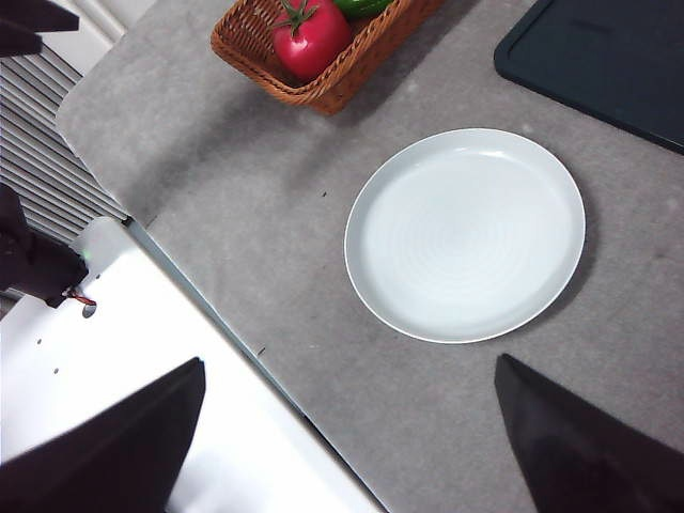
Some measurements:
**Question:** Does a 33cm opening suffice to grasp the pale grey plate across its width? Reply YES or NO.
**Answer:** YES

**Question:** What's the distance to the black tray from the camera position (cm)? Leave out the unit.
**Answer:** 40.6

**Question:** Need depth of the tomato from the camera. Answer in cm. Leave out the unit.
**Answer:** 45.2

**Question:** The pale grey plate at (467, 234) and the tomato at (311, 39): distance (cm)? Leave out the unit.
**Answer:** 23.6

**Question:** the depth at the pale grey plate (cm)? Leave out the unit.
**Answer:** 38.8

